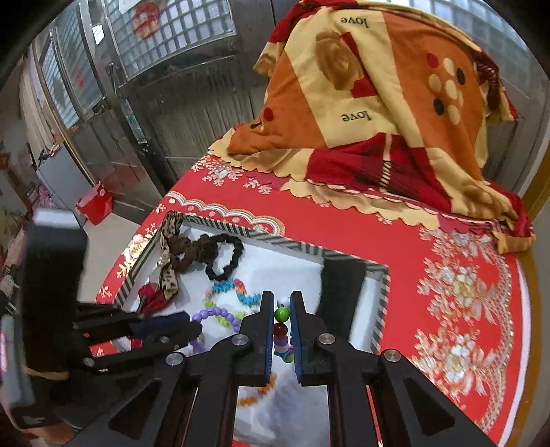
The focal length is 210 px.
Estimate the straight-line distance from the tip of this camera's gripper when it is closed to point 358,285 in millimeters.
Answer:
118

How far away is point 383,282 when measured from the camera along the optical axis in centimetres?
21.6

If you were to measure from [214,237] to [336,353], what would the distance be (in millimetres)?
246

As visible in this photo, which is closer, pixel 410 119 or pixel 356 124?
pixel 410 119

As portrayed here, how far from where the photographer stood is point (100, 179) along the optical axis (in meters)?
1.608

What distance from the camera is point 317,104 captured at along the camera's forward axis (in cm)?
34.5

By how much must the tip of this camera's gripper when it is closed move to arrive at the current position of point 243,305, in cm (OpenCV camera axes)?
(-4.2, 3.8, 11.9)

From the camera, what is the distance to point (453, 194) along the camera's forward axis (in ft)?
0.896

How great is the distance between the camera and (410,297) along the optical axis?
22.7cm

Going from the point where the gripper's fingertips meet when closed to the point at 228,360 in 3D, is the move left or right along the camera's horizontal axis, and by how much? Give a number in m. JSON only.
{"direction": "left", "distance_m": 0.019}

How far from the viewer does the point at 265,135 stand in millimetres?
415

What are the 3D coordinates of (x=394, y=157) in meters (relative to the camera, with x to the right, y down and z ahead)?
(0.222, -0.164, 0.335)

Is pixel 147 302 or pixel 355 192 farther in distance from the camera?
pixel 355 192

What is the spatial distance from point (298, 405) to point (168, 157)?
3.908 feet

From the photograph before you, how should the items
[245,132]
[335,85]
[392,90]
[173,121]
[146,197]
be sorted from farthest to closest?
1. [146,197]
2. [173,121]
3. [245,132]
4. [335,85]
5. [392,90]

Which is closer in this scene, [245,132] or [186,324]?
[186,324]

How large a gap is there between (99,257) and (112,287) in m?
1.783

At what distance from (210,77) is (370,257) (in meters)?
0.718

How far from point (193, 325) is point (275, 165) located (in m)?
0.311

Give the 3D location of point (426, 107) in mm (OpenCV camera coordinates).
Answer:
(282, -260, 264)

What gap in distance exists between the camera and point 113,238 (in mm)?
1532

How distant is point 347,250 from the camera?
0.914ft

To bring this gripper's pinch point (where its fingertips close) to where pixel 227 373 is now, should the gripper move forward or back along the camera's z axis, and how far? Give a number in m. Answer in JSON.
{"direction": "back", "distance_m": 0.069}

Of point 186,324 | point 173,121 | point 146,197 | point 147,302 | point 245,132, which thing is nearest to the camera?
point 186,324

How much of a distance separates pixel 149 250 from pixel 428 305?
1.335 ft

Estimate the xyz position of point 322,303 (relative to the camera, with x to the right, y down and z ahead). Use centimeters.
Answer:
(4.8, 6.4, 21.9)

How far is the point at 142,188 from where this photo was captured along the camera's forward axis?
121.6cm
